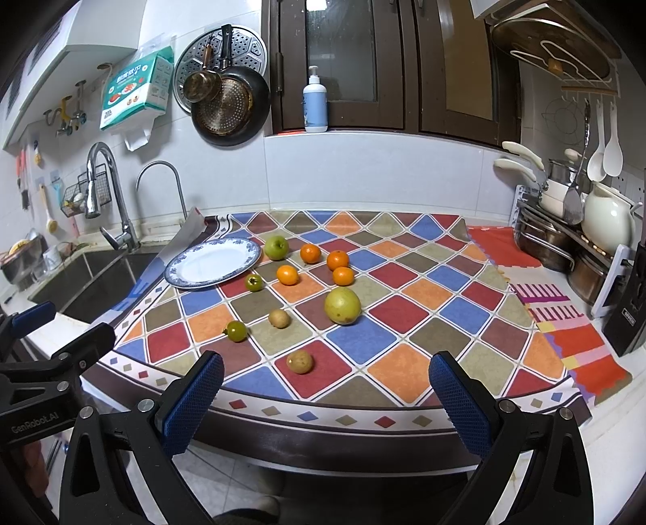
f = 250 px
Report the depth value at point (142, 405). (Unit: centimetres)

6.0 centimetres.

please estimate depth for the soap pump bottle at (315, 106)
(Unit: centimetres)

51.2 centimetres.

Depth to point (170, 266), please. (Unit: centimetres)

47.3 centimetres.

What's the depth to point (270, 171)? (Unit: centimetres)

60.8 centimetres.

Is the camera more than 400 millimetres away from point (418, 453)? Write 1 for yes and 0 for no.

0

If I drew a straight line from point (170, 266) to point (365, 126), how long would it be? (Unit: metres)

0.604 metres.

